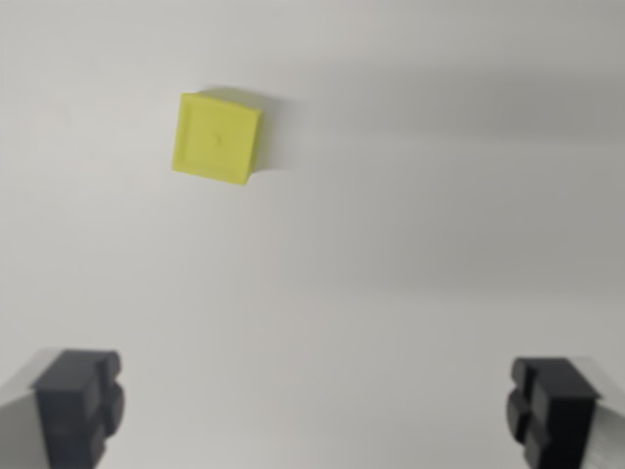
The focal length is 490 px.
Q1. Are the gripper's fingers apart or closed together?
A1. The gripper's fingers are apart.

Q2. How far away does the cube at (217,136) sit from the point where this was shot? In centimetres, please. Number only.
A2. 35.3

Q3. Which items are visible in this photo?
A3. A yellow cube on a pale surface and two dark gripper fingers are visible.

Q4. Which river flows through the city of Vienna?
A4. The Danube flows through Vienna.

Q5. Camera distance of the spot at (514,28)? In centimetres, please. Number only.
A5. 38.9

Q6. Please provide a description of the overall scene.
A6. The photo looks down on a plain, pale grey surface on which a single yellow cube rests. Two dark gripper fingers appear at the lower left and lower right edges. Soft shadows fall across the surface, chiefly towards the right.

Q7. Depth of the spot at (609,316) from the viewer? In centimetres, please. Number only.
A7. 46.1

